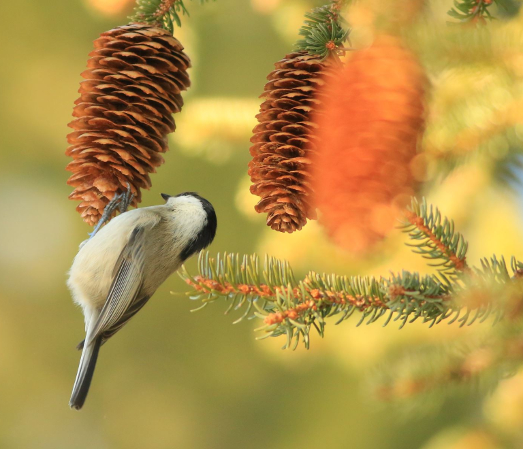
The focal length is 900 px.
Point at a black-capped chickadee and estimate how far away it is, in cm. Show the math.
Position in the image: (133, 269)
Opposite edges: (69, 404), (190, 192)
Span in pixels = √((190 - 69)² + (404 - 192)²) = 244 px
Physical span ≈ 12.3 cm
Distance from the camera = focal length × physical span / span in pixels = 900 × 12.3 / 244 = 45.4 cm
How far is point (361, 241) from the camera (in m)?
0.28
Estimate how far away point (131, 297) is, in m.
0.45
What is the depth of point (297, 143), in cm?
32.6
